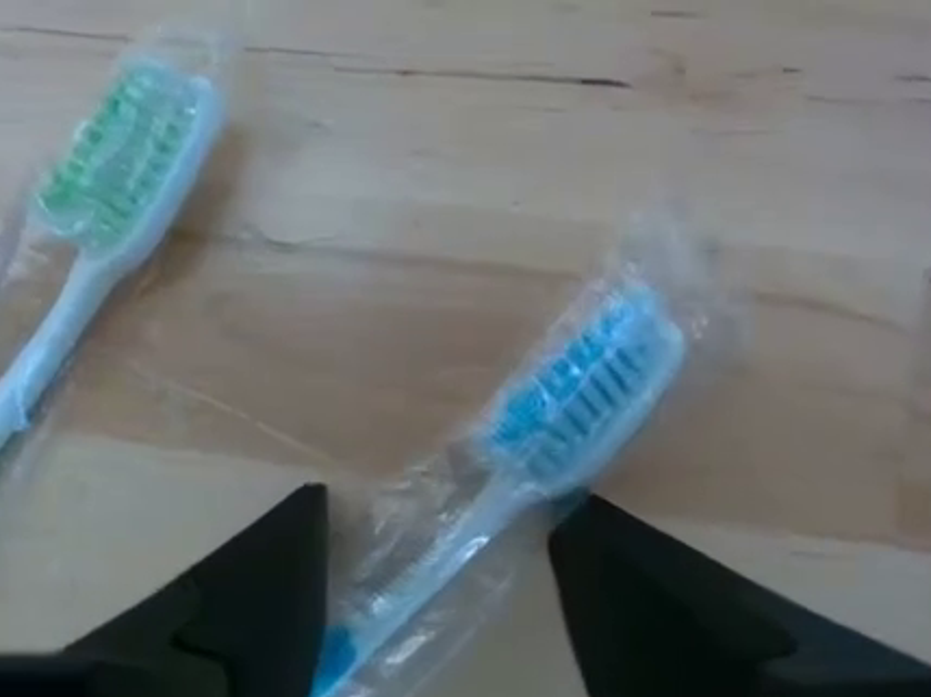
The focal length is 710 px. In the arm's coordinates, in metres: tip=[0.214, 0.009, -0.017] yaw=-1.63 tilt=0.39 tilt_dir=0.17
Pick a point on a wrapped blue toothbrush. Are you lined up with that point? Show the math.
Wrapped blue toothbrush: at (558, 424)
Spot straight below the gripper: (442, 515)
Gap right in the picture ≈ 0.016 m
Gap up in the picture ≈ 0.015 m
Picture right, in the arm's axes = (cos(yaw), sin(yaw)) = (cos(-1.63), sin(-1.63)) = (-0.059, -0.998)
Picture up, in the arm's axes = (-sin(yaw), cos(yaw)) = (0.998, -0.059)
Move = gap right × picture right + gap up × picture up = 0.016 × (-0.059, -0.998) + 0.015 × (0.998, -0.059) = (0.014, -0.017) m
New position = tip + move = (0.214, 0.009) + (0.014, -0.017) = (0.228, -0.008) m
Distance to move = √(0.014² + (-0.017)²) = 0.022 m
Lined up (within 0.02 m)? 0.022 ≥ 0.02, so no
